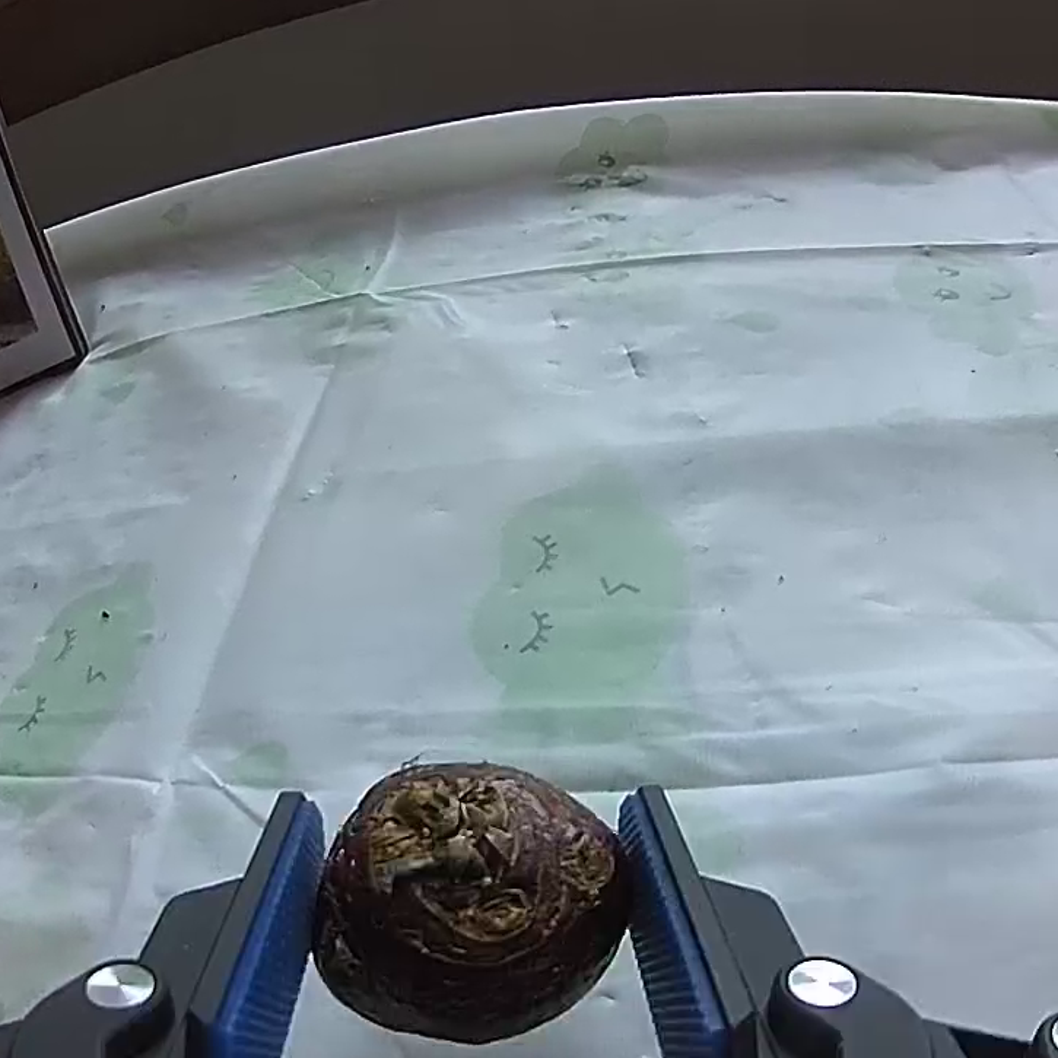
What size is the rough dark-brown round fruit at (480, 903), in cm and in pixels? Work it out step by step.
True size ≈ 3.9 cm
Opposite edges: (324, 875), (624, 930)
Size in pixels = √((624 - 324)² + (930 - 875)²) = 305 px
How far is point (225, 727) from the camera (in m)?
0.18
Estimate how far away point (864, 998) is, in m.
0.07
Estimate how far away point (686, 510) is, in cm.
19.6
